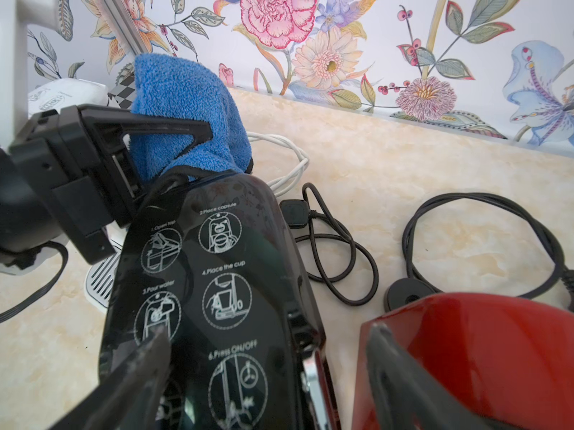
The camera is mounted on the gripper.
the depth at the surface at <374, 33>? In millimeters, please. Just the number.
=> 395
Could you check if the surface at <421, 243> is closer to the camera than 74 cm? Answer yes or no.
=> yes
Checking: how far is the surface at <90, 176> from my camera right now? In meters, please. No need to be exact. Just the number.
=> 0.11
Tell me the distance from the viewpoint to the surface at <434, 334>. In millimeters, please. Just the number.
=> 154
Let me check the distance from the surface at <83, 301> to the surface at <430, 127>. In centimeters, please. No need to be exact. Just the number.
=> 66
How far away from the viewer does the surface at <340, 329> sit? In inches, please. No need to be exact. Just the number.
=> 12
